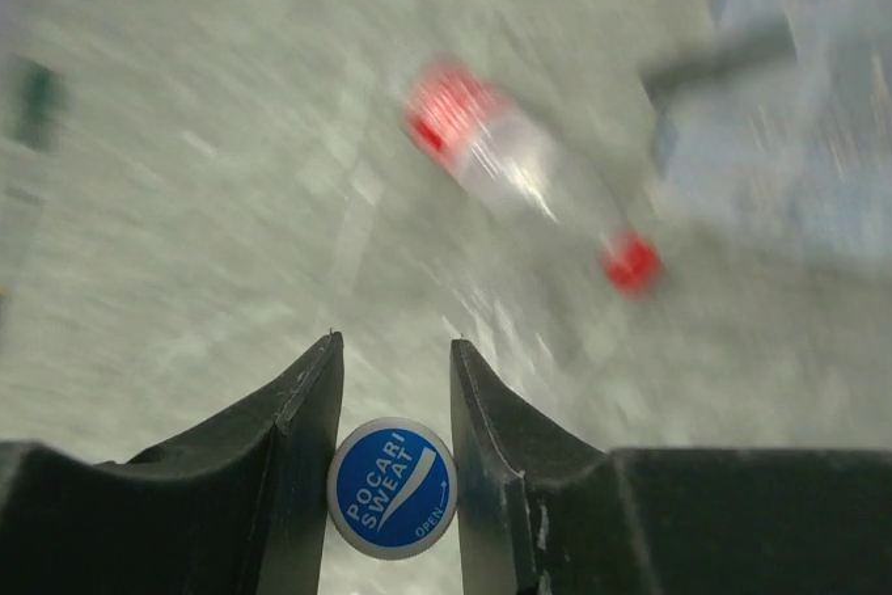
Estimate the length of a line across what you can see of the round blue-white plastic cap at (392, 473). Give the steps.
True size ≈ 2.9 cm
Opposite edges: (392, 418), (392, 558)
Size in the image = 558 − 418 = 140 px
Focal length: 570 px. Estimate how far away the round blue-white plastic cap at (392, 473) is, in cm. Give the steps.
Depth = focal length × true size / size in the image = 570 × 2.9 / 140 = 11.8 cm
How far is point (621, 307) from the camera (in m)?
0.366
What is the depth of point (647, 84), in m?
0.341
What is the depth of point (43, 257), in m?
0.534
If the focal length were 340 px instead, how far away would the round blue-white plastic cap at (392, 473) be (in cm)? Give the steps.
Depth = focal length × true size / size in the image = 340 × 2.9 / 140 = 7.0 cm
